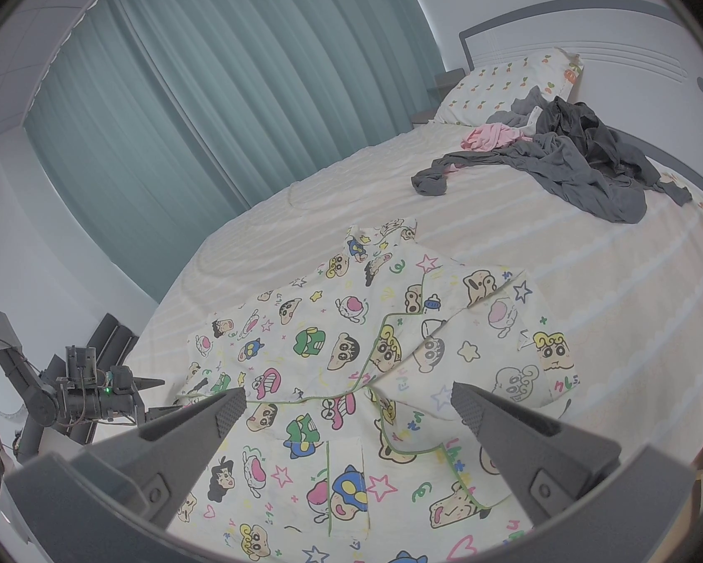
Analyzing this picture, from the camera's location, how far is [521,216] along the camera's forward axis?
0.291 m

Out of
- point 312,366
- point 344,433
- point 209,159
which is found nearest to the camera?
point 344,433

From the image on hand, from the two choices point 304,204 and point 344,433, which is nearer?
point 344,433

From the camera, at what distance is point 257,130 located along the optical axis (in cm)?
114.9

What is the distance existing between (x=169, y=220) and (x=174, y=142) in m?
0.639

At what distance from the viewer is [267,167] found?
131.5 centimetres

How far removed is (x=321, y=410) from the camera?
8.39 inches

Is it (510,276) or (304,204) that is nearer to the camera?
(510,276)

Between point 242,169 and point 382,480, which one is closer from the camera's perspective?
point 382,480

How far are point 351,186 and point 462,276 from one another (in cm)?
55.2

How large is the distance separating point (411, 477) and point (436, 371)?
9.9 centimetres

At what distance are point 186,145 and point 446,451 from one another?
6.163 ft

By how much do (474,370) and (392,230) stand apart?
0.885 ft

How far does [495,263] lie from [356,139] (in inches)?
55.20

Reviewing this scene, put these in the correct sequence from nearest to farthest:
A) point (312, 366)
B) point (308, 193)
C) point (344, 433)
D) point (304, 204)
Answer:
point (344, 433) < point (312, 366) < point (304, 204) < point (308, 193)

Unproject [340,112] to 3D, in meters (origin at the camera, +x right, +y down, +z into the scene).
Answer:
(-0.063, -1.086, 1.167)

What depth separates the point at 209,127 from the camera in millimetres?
1058

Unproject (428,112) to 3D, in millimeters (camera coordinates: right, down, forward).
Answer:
(543, -1168, 1212)

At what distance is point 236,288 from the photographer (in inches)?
20.66

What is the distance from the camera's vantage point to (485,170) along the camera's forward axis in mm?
431

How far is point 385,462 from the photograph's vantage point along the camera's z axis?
0.153 m

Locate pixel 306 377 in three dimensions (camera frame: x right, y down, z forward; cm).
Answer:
(-5.7, 12.2, 25.6)

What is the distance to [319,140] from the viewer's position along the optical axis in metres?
1.266
